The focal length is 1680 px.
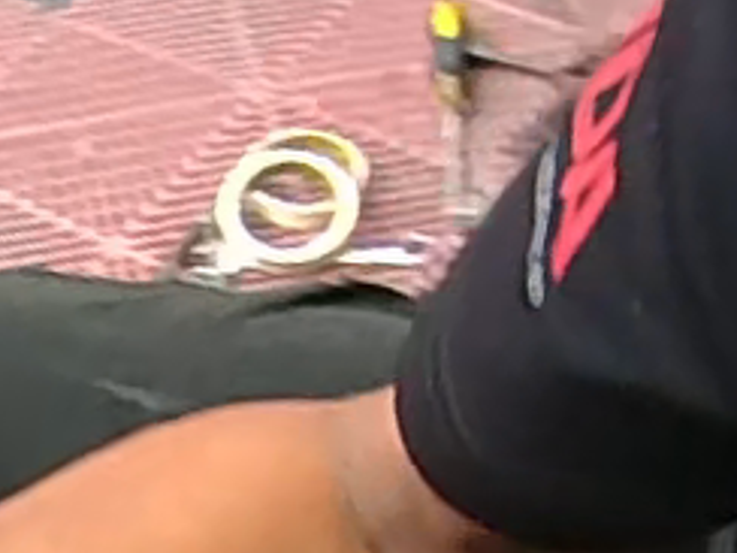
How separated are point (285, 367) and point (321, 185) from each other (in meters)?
0.66

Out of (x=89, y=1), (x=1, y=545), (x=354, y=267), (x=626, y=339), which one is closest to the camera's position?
(x=626, y=339)

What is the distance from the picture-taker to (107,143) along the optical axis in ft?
4.21

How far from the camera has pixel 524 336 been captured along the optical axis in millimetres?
340

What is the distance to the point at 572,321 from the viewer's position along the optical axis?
332 mm

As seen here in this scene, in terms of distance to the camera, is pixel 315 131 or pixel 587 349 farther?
pixel 315 131

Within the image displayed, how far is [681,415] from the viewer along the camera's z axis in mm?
320

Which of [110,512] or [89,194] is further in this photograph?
[89,194]

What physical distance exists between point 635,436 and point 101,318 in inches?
11.46

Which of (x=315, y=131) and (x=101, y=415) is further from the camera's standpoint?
(x=315, y=131)

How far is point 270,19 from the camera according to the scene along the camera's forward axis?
4.603 ft

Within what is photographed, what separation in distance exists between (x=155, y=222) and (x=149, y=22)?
0.728 feet

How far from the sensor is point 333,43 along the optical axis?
1.39 m

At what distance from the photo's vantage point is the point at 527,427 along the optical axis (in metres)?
0.35

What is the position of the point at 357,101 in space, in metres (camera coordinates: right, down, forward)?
(-0.009, -0.139, 1.340)

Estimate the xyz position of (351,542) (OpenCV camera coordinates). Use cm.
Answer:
(-0.4, 6.3, 39.9)

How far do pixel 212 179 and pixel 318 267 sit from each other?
0.13 m

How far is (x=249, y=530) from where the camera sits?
1.281 feet

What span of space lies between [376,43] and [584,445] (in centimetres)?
107.2

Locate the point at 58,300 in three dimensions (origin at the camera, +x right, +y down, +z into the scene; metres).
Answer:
(-0.109, 0.008, 0.589)

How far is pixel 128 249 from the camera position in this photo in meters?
1.22

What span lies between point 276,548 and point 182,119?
952 mm

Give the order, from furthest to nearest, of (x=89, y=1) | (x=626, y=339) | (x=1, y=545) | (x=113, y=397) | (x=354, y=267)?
(x=89, y=1) → (x=354, y=267) → (x=113, y=397) → (x=1, y=545) → (x=626, y=339)
